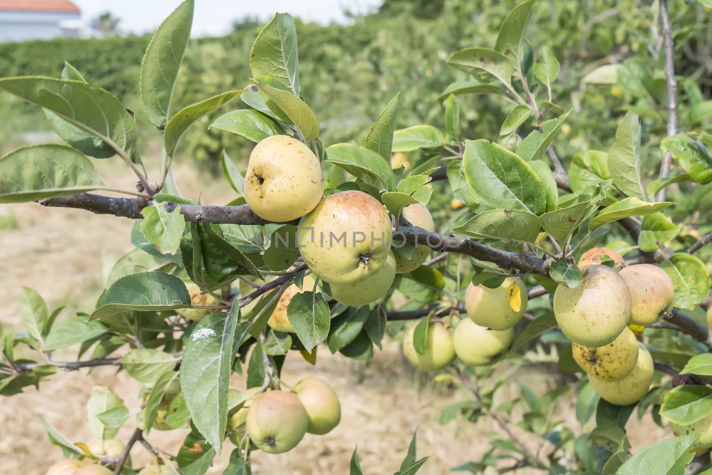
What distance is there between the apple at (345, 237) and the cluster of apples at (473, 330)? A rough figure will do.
33 cm
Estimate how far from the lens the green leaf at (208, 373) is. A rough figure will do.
55 cm
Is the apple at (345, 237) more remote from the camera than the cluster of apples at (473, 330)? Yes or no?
No
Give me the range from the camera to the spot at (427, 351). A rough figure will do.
89 cm
